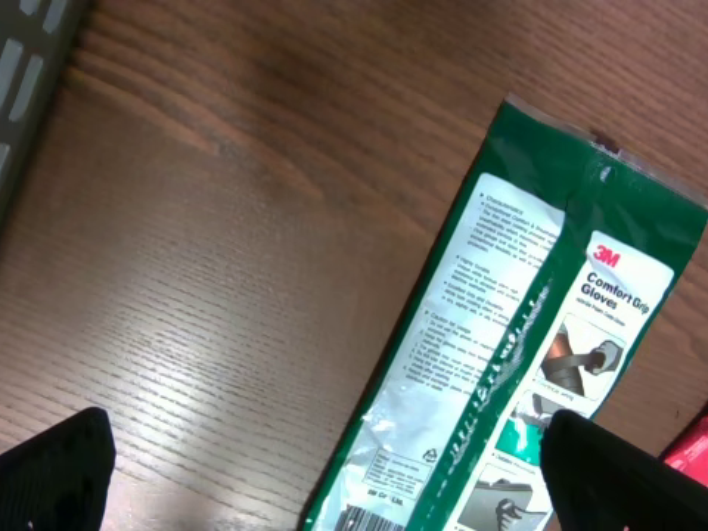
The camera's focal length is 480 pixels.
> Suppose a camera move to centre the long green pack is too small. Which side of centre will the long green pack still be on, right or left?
right
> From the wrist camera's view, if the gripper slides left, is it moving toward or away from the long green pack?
away from
